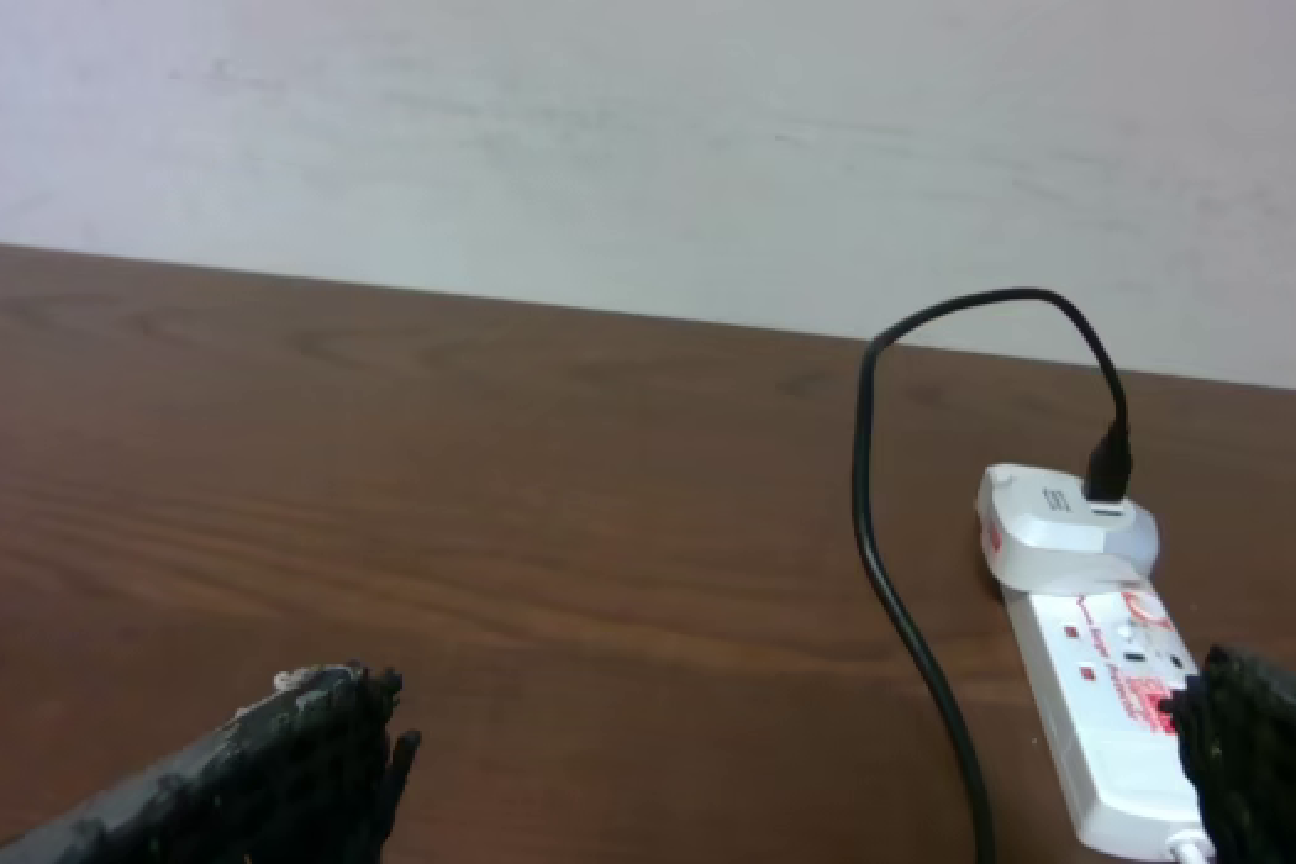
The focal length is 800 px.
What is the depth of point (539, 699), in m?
0.303
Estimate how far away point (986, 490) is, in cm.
38.8
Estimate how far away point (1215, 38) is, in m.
0.508
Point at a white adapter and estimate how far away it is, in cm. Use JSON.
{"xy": [1067, 546], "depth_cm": 32.8}
